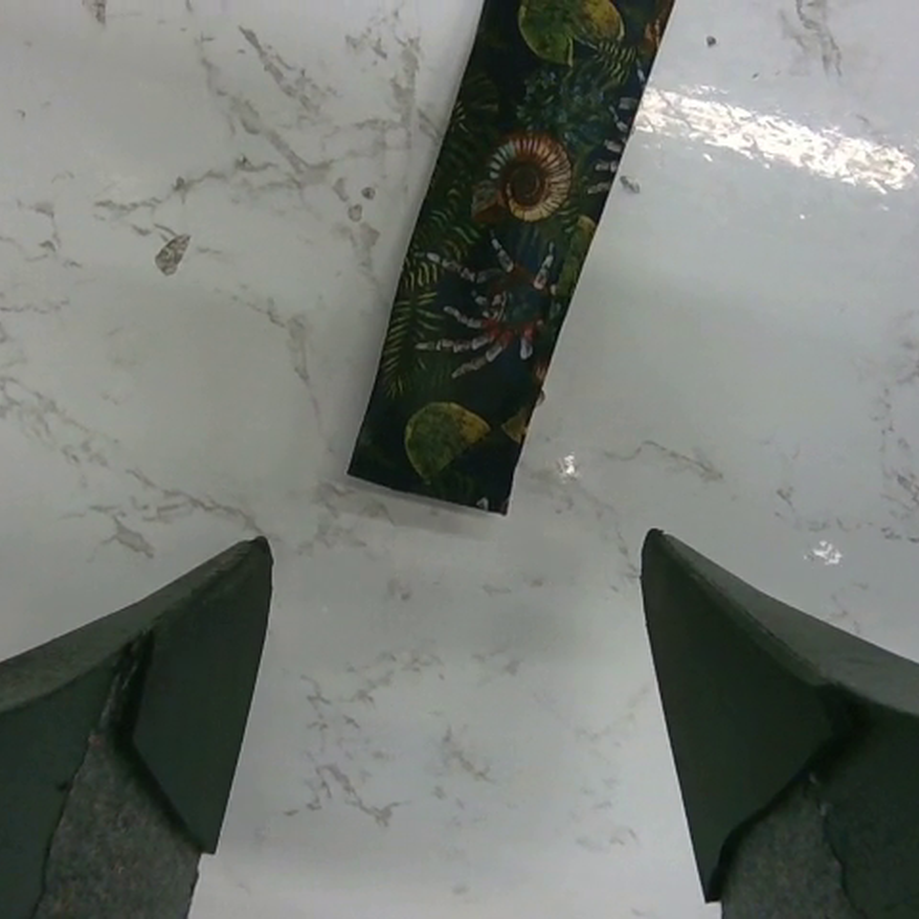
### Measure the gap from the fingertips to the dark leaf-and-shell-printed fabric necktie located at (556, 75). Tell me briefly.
About 10.3 cm straight-line.

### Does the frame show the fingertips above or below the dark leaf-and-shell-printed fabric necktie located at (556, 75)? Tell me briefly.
The fingertips appear below the dark leaf-and-shell-printed fabric necktie located at (556, 75) in the frame.

